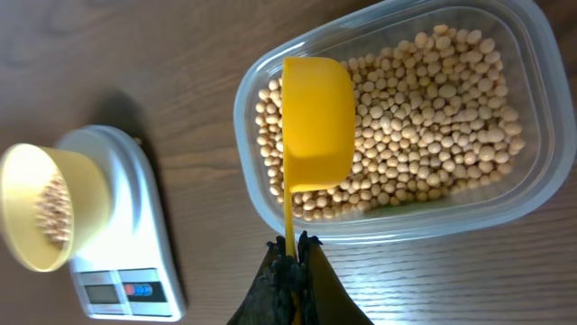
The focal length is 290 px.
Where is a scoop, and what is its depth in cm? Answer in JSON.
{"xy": [317, 88], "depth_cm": 11.3}
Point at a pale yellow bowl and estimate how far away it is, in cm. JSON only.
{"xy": [32, 162], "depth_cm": 29.1}
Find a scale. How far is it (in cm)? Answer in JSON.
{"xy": [124, 280], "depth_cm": 31.6}
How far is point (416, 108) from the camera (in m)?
0.173
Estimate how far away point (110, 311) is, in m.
0.339
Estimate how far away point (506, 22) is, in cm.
12.9
